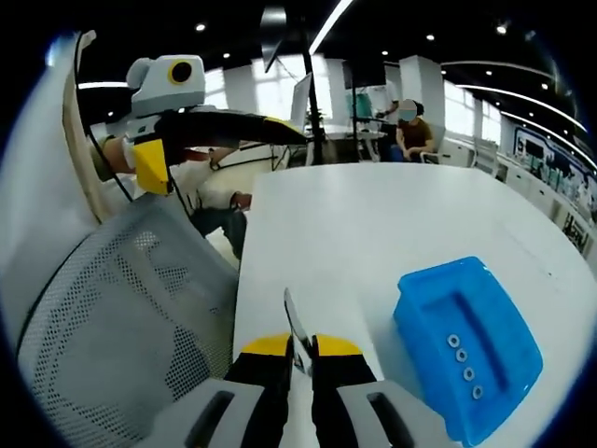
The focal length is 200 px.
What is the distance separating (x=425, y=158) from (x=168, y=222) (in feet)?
7.228

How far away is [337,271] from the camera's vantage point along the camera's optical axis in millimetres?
244

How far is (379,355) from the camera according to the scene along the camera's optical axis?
0.488 feet

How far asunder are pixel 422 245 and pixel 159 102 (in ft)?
1.254

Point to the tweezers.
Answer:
(296, 327)

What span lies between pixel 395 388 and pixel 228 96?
448.5cm

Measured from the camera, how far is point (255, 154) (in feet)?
12.939

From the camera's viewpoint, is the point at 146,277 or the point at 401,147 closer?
the point at 146,277

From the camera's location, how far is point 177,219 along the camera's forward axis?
19.4 centimetres

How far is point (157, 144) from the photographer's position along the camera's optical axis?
8.6cm

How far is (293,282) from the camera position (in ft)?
0.772

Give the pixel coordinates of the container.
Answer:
[465, 344]

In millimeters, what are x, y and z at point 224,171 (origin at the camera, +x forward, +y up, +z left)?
(3824, 1455, 1655)

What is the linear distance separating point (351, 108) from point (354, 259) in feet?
6.190

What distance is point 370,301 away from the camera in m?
0.201

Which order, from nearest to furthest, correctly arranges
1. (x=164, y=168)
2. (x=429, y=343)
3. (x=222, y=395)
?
(x=222, y=395), (x=164, y=168), (x=429, y=343)

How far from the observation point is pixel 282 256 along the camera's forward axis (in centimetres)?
27.7

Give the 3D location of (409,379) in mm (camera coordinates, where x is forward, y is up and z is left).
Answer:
(121, -125, -97)

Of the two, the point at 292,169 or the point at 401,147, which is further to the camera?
the point at 401,147
